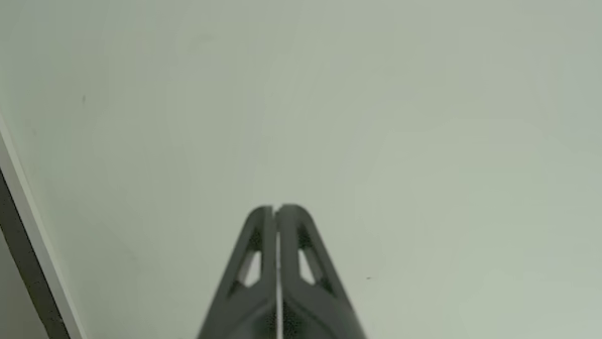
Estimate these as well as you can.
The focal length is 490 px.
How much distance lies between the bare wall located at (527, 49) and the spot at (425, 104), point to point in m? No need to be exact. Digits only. 0.14
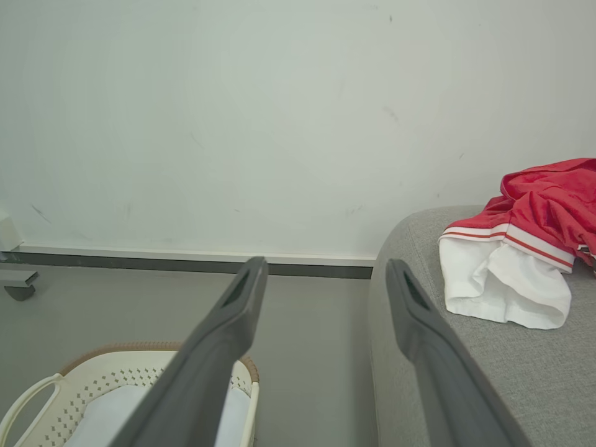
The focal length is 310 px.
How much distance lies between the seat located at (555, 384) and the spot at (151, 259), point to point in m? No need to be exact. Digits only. 0.92
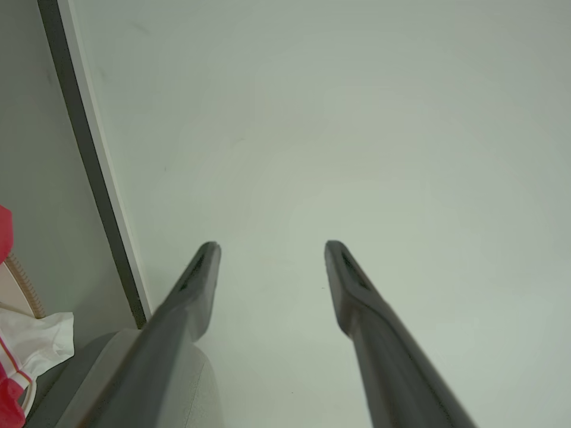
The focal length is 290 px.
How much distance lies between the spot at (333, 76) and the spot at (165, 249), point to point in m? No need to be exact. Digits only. 0.60
